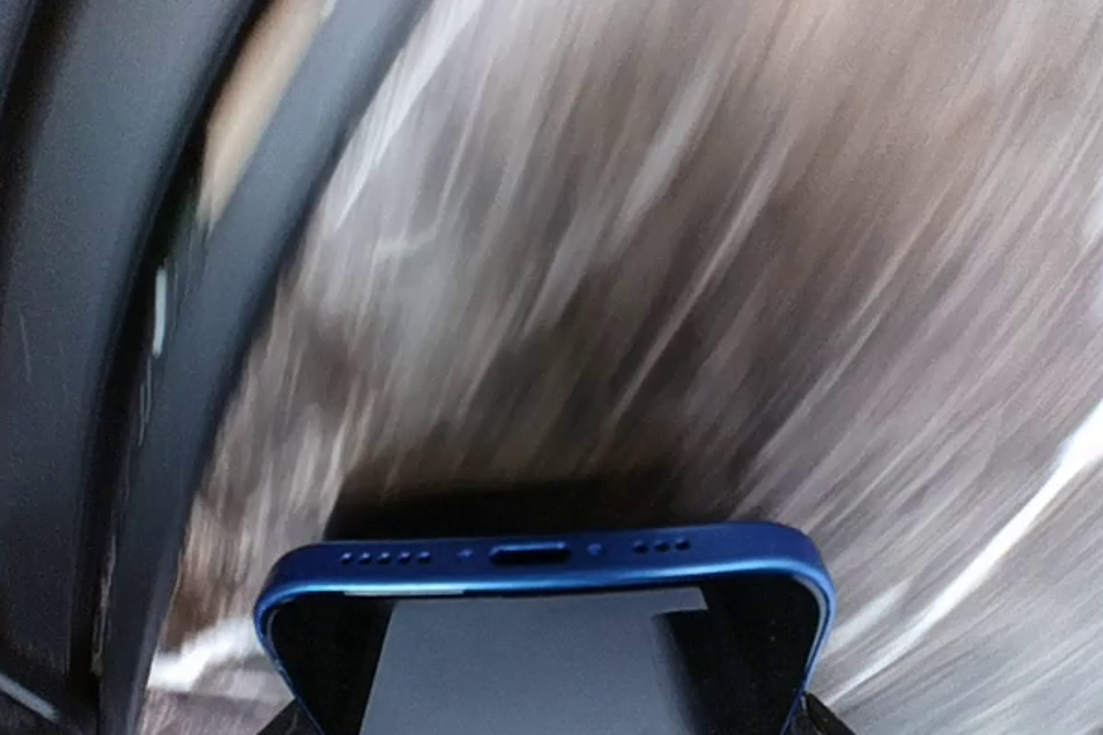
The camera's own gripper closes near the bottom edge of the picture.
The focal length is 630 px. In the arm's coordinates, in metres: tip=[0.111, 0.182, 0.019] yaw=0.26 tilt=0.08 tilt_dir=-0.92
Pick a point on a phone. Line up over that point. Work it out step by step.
Phone: at (575, 691)
Going straight down, the gripper lands at: (553, 732)
Error right in the image ~ 0.002 m
Error up in the image ~ 0.021 m
Image right, in the arm's axes = (cos(yaw), sin(yaw)) = (cos(0.26), sin(0.26)) = (0.966, 0.257)
Image up, in the arm's axes = (-sin(yaw), cos(yaw)) = (-0.257, 0.966)
Move = error right * image right + error up * image up = 0.002 * (0.966, 0.257) + 0.021 * (-0.257, 0.966) = (-0.003, 0.021) m
Target = tip + move = (0.111, 0.182) + (-0.003, 0.021) = (0.108, 0.203) m
Length of the move = sqrt((-0.003)**2 + 0.021**2) = 0.021 m
Lined up before moving (within 0.02 m)? 0.021 >= 0.02, so no
